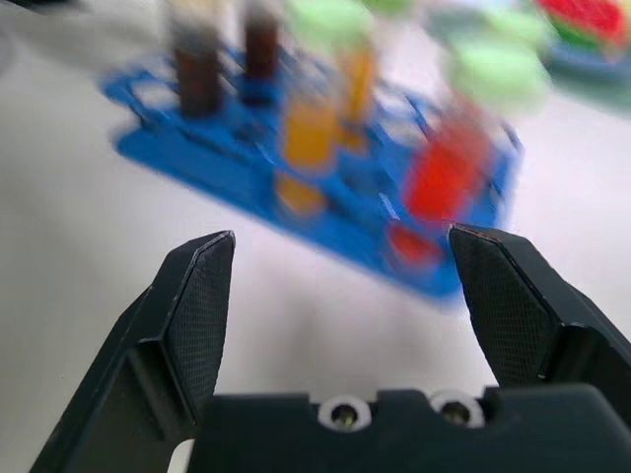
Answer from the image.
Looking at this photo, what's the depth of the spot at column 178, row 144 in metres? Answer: 0.231 meters.
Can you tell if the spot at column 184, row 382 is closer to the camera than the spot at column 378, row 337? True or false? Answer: True.
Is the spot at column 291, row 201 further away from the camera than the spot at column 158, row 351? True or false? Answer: True.
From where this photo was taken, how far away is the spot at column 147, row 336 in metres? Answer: 0.061 meters.
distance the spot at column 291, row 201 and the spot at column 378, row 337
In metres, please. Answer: 0.087 meters.
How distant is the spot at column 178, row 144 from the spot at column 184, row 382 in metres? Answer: 0.191 meters.
